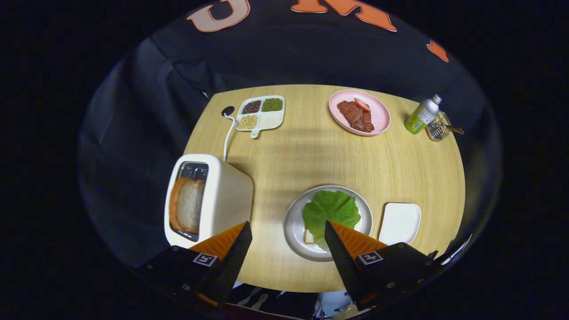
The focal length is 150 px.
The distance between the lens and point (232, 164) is 40.0 centimeters.
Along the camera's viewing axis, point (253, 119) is 43.8 centimeters out.
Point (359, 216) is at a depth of 28.1 centimeters.
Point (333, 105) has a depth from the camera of 42.5 centimeters.
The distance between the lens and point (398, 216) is 27.4 centimeters.
